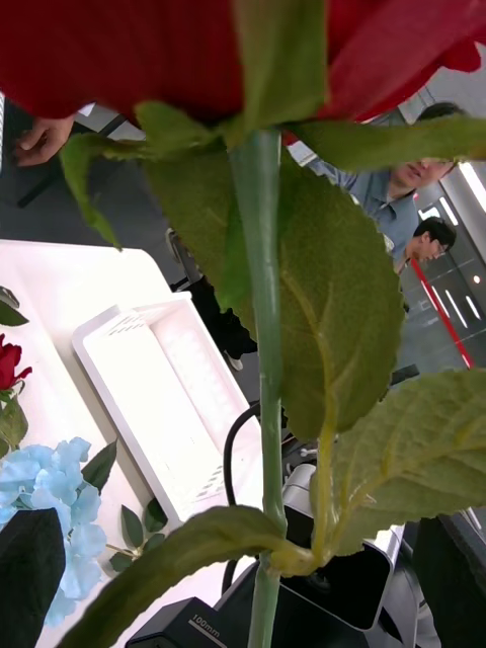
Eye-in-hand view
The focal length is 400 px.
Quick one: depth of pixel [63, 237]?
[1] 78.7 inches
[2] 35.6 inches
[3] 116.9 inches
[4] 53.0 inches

[1]

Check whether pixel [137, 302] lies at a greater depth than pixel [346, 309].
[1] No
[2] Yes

[2]

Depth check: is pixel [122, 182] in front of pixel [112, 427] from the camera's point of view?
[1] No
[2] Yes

[1]

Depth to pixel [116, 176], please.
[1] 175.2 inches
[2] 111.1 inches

[2]

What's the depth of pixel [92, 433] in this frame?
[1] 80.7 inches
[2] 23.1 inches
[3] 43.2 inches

[2]

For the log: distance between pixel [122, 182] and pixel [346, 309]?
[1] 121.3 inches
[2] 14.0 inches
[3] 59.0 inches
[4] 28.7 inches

[1]

